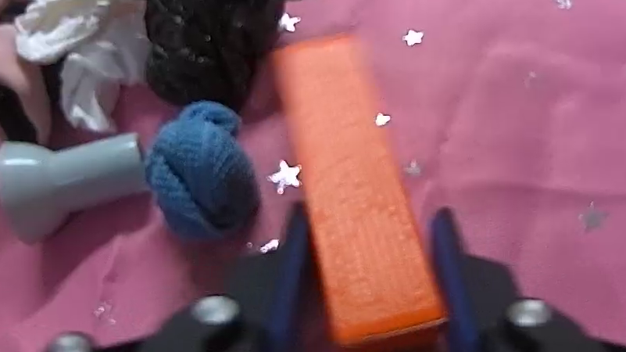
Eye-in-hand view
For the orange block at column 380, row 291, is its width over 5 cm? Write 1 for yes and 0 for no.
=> 0
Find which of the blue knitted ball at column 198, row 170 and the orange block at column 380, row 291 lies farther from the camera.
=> The blue knitted ball
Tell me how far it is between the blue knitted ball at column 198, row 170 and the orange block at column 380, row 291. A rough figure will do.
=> 2 in
